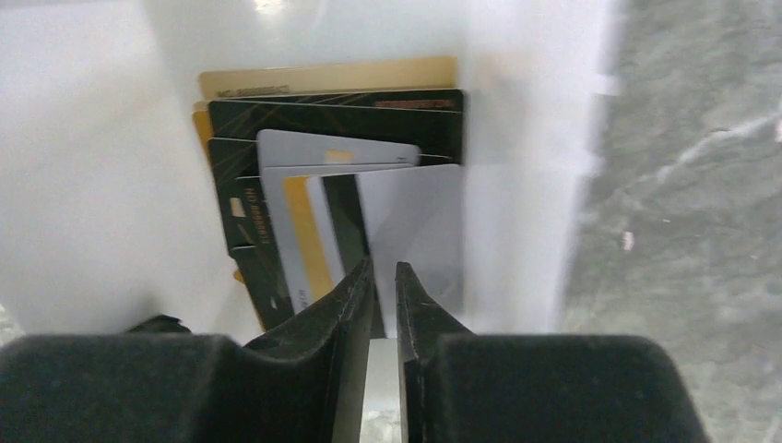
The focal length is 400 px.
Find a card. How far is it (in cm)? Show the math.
Pixel: (414, 73)
Opposite edges: (200, 87), (455, 71)
Apparent span = sqrt((455 - 200)**2 + (87 - 71)**2) = 256 px
True span ~ 8.9 cm
Distance = focal length * true span / apparent span = 400 * 8.9 / 256 = 13.9 cm
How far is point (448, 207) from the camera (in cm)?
14.8
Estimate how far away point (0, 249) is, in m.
0.09
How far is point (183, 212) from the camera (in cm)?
13.6
